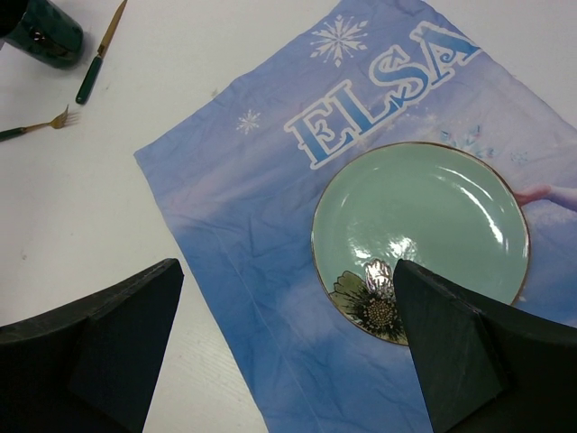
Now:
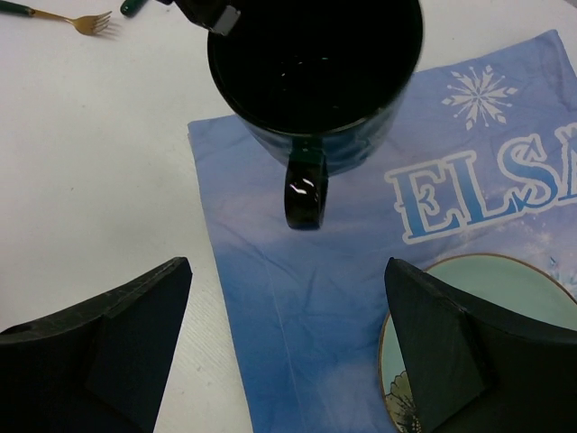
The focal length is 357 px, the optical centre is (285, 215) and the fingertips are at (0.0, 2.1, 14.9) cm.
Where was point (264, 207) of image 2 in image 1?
[201, 189]
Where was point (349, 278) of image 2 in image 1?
[278, 214]
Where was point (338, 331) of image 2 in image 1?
[282, 260]
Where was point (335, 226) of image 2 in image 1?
[257, 181]
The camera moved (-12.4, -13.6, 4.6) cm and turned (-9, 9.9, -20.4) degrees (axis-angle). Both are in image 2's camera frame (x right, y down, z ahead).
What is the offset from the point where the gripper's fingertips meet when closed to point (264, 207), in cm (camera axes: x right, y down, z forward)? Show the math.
Same point in image 1: (201, 189)
Lens distortion: small
Corrected for the turn = (201, 189) rotated by (9, -9.9, 20.4) degrees = (156, 87)
Disparity in y = 87 - 207 = -120 px
Pixels from centre = 87 - 215 = -128 px
Depth = (focal length * move down - pixels from centre * move ahead) / disparity = (357 * (-13.6) - (-128) * 4.6) / (-120) = (-4855.2 - (-588.8)) / (-120) = -4266.4 / (-120) = 35.6 cm
Right of the camera = (x - centre x) * depth / focal length = (264 - 285) * 35.6 / 357 = -2.1 cm
Down from the camera = (y - centre y) * depth / focal length = (207 - 215) * 35.6 / 357 = -0.8 cm
From the fingertips = (right, down, depth) - fingertips = (-2.1, -0.8, 35.6) - (0.0, 2.1, 14.9) = (-2.1, -2.9, 20.7) cm
Between the fingers? no
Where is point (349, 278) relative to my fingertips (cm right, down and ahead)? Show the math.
Same point in image 1: (278, 214)
Lens distortion: small
Corrected for the turn = (278, 214) rotated by (9, -9.9, 20.4) degrees = (227, 144)
Disparity in y = 144 - 278 = -134 px
Pixels from centre = 144 - 215 = -71 px
Depth = (focal length * move down - pixels from centre * move ahead) / disparity = (357 * (-13.6) - (-71) * 4.6) / (-134) = (-4855.2 - (-326.6)) / (-134) = -4528.6 / (-134) = 33.8 cm
Right of the camera = (x - centre x) * depth / focal length = (349 - 285) * 33.8 / 357 = 6.1 cm
Down from the camera = (y - centre y) * depth / focal length = (278 - 215) * 33.8 / 357 = 6.0 cm
From the fingertips = (right, down, depth) - fingertips = (6.1, 6.0, 33.8) - (0.0, 2.1, 14.9) = (6.1, 3.9, 18.9) cm
Between the fingers? no
